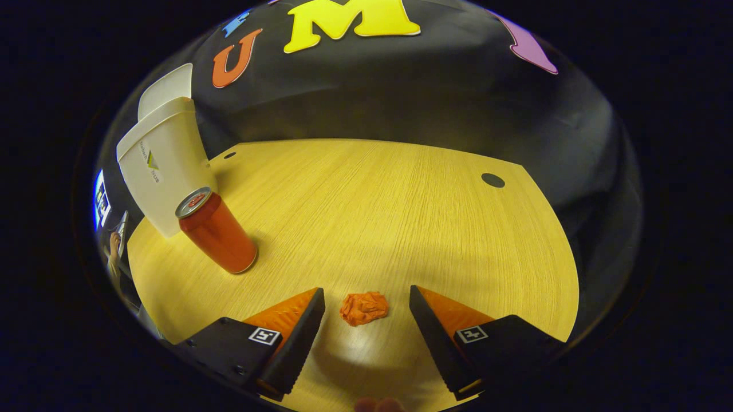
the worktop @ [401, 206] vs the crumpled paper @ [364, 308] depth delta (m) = 0.121
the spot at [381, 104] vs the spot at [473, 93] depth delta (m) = 0.101
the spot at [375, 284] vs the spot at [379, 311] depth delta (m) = 0.031
